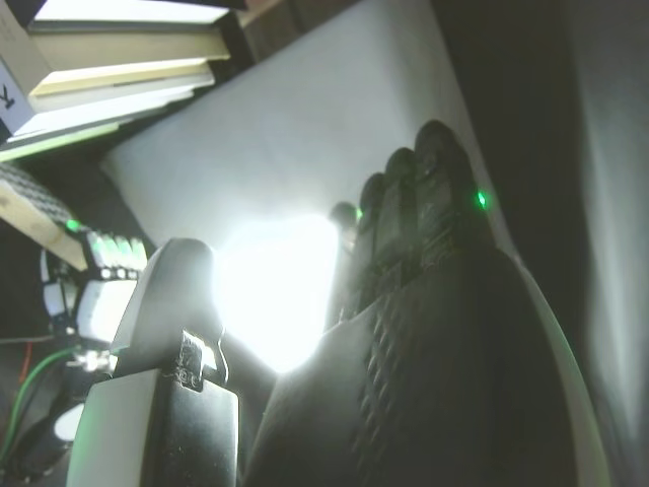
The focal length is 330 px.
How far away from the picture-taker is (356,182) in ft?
1.07

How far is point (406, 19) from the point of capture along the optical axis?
0.874ft

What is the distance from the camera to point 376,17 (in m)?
0.27

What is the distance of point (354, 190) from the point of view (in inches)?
13.09

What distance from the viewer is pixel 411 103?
0.28 m

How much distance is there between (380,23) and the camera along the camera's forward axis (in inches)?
10.49
